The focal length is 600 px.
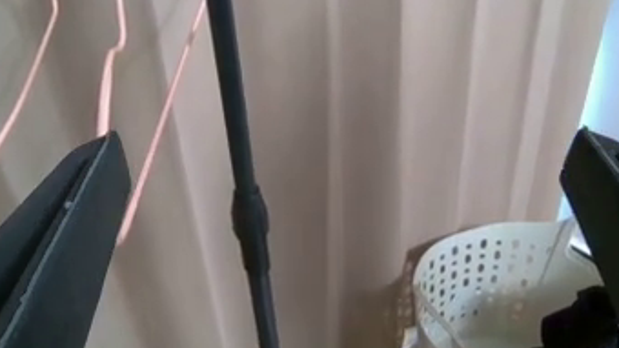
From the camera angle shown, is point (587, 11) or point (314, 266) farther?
point (587, 11)

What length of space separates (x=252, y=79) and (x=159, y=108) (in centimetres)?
16.3

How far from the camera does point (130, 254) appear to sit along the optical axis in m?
0.787

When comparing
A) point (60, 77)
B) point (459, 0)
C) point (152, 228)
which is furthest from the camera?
point (459, 0)

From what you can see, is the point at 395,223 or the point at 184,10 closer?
the point at 184,10

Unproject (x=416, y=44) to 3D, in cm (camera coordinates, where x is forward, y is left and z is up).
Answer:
(92.3, -16.4, 20.0)

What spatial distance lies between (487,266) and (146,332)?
789 millimetres

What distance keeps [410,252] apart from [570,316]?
1.064ft

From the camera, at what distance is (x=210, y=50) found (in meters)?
0.695

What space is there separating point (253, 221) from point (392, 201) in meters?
0.534

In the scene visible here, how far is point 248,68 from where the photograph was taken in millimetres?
786

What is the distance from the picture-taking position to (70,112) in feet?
2.064

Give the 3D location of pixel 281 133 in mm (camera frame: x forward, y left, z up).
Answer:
(851, 41, 57)

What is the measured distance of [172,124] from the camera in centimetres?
68.7

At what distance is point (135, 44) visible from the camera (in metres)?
0.626

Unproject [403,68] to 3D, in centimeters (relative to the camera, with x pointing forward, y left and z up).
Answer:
(91.1, -14.3, 16.1)

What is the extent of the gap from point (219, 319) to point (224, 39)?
536 millimetres

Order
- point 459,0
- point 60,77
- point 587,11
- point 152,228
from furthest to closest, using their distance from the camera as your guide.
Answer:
point 587,11, point 459,0, point 152,228, point 60,77

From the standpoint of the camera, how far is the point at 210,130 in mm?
741

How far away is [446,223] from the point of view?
1.254 metres

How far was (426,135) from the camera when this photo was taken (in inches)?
41.81

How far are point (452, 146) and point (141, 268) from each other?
62.2cm

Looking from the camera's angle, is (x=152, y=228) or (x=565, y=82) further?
(x=565, y=82)
